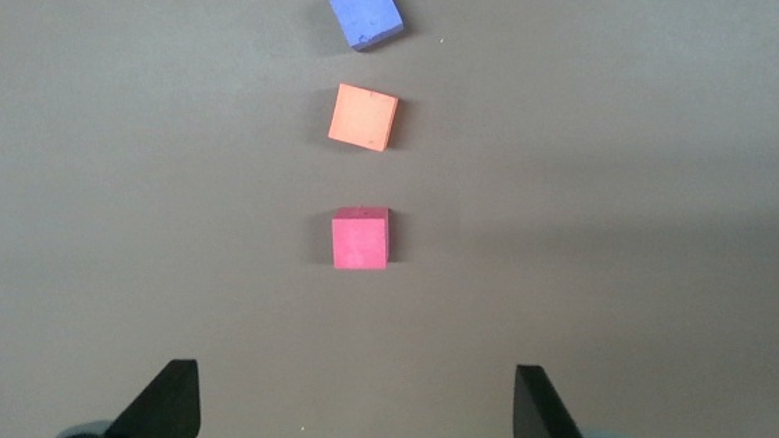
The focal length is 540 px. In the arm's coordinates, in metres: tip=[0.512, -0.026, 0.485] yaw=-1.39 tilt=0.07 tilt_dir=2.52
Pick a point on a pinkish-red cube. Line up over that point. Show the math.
Pinkish-red cube: pixel (359, 236)
Going straight down, the gripper lands at: (403, 188)
Offset right in the picture ~ -0.048 m
Offset up in the picture ~ -0.047 m
Picture right, in the arm's axes = (cos(yaw), sin(yaw)) = (cos(-1.39), sin(-1.39)) = (0.180, -0.984)
Picture up, in the arm's axes = (-sin(yaw), cos(yaw)) = (0.984, 0.180)
Move = offset right * picture right + offset up * picture up = -0.048 * (0.180, -0.984) + (-0.047) * (0.984, 0.180) = (-0.055, 0.039) m
Goal = tip + move = (0.512, -0.026) + (-0.055, 0.039) = (0.457, 0.013) m
Distance to move = sqrt((-0.055)**2 + 0.039**2) = 0.067 m
Lined up to begin with (within 0.02 m)? 0.067 >= 0.02, so no
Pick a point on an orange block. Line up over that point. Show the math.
Orange block: pixel (363, 116)
Going straight down, the gripper lands at: (403, 188)
Offset right in the picture ~ -0.040 m
Offset up in the picture ~ 0.087 m
Picture right, in the arm's axes = (cos(yaw), sin(yaw)) = (cos(-1.39), sin(-1.39)) = (0.180, -0.984)
Picture up, in the arm's axes = (-sin(yaw), cos(yaw)) = (0.984, 0.180)
Move = offset right * picture right + offset up * picture up = -0.040 * (0.180, -0.984) + 0.087 * (0.984, 0.180) = (0.078, 0.055) m
Goal = tip + move = (0.512, -0.026) + (0.078, 0.055) = (0.590, 0.029) m
Distance to move = sqrt(0.078**2 + 0.055**2) = 0.095 m
Lined up to begin with (within 0.02 m)? 0.095 >= 0.02, so no
